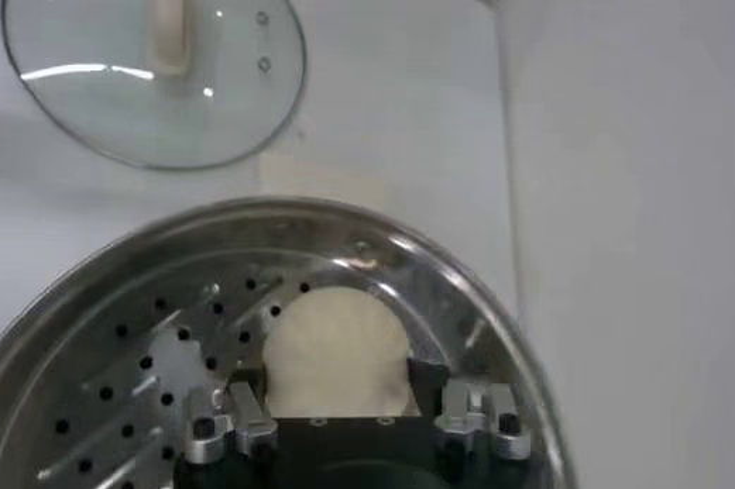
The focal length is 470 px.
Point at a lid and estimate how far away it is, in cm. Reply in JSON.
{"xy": [164, 78], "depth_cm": 45.7}
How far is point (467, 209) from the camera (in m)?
0.535
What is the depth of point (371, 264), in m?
0.278
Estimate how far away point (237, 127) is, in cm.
46.9
